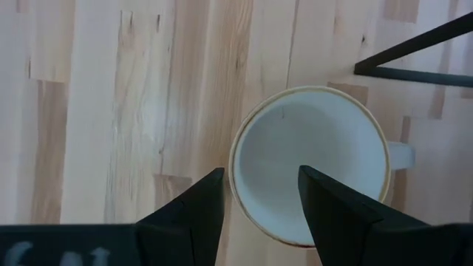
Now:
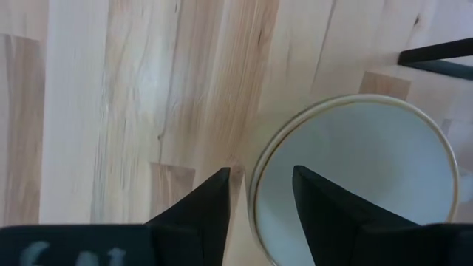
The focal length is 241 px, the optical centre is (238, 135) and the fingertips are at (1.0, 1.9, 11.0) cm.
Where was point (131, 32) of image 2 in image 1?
[134, 69]
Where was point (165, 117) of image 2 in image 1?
[164, 134]
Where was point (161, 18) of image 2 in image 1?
[158, 56]
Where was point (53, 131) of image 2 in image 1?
[73, 153]
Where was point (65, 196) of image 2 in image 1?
[82, 207]
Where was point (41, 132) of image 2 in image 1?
[62, 155]
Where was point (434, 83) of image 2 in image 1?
[388, 86]
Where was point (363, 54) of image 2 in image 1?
[325, 69]
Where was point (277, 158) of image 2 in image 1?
[246, 146]
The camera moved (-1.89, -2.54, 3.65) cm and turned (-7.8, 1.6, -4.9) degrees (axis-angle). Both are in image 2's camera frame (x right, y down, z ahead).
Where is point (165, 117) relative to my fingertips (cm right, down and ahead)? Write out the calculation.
Same point in image 1: (164, 134)
Lens distortion: small
With the camera's turn undone = (164, 134) rotated by (7.8, -1.6, 4.9) degrees = (157, 94)
Shift in y = 94 - 117 = -23 px
Pixels from centre = 94 - 135 = -41 px
Depth = (focal length * move down - pixels from centre * move ahead) / shift = (241 * (-2.54) - (-41) * 3.65) / (-23) = (-612.14 - (-149.65)) / (-23) = -462.49 / (-23) = 20.1 cm
Right of the camera = (x - centre x) * depth / focal length = (165 - 238) * 20.1 / 241 = -6.1 cm
Down from the camera = (y - centre y) * depth / focal length = (117 - 135) * 20.1 / 241 = -1.5 cm
From the fingertips = (right, down, depth) - fingertips = (-6.1, -1.5, 20.1) - (1.0, 1.9, 11.0) = (-7.1, -3.4, 9.1) cm
Between the fingers? no
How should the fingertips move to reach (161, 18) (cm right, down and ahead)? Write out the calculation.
Same point in image 1: (158, 56)
Lens distortion: small
With the camera's turn undone = (158, 56) rotated by (7.8, -1.6, 4.9) degrees = (154, 9)
Shift in y = 9 - 18 = -9 px, too small to triangulate
Estimated depth ≈ 19.1 cm
Right of the camera ≈ -6.2 cm
Down from the camera ≈ -9.4 cm
From the fingertips = (right, down, depth) - fingertips = (-6.2, -9.4, 19.1) - (1.0, 1.9, 11.0) = (-7.2, -11.3, 8.1) cm
Between the fingers? no
